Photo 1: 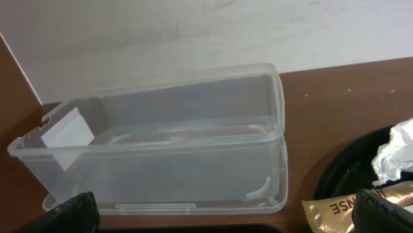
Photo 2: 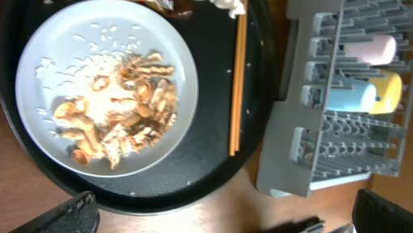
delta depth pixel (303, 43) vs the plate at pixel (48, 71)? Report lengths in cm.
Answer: 18.1
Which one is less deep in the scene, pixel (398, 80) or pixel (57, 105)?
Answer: pixel (57, 105)
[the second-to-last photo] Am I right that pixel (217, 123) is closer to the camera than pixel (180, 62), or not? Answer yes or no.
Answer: Yes
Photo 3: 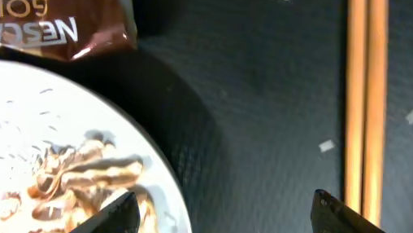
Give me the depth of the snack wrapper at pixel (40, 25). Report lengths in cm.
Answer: 11.8
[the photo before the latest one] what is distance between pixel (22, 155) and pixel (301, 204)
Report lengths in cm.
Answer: 53.2
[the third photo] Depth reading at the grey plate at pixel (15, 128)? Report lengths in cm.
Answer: 16.3
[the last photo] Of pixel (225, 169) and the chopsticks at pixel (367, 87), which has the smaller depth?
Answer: chopsticks at pixel (367, 87)
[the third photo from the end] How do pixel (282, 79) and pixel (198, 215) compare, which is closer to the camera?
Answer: pixel (198, 215)
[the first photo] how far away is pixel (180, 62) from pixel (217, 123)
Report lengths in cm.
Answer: 21.8
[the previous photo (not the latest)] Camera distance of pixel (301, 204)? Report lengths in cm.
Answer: 58.7
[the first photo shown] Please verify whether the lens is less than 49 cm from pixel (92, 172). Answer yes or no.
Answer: Yes
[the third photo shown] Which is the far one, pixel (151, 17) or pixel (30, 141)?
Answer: pixel (30, 141)
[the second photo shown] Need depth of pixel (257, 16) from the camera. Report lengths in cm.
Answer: 40.9
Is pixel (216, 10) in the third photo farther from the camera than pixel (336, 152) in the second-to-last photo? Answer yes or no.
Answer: No
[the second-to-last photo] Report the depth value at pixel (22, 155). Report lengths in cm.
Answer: 26.3
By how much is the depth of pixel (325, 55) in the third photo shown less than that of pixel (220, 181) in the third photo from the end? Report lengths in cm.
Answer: 18.9
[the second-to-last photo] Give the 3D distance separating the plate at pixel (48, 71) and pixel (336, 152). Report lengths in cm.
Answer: 50.7
